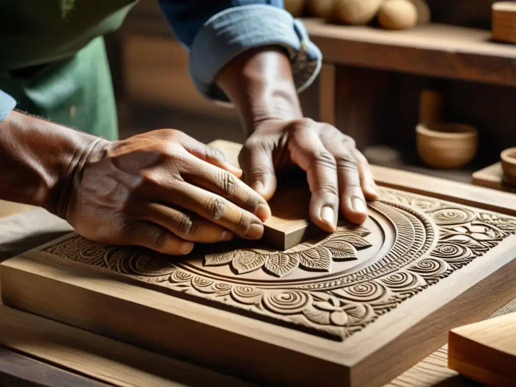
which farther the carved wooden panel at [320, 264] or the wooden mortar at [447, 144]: wooden mortar
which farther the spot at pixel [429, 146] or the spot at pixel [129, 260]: spot at pixel [429, 146]
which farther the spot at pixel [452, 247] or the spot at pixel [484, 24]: spot at pixel [484, 24]
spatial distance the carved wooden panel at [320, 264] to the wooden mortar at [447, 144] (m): 0.63
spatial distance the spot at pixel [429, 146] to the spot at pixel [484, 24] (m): 0.25
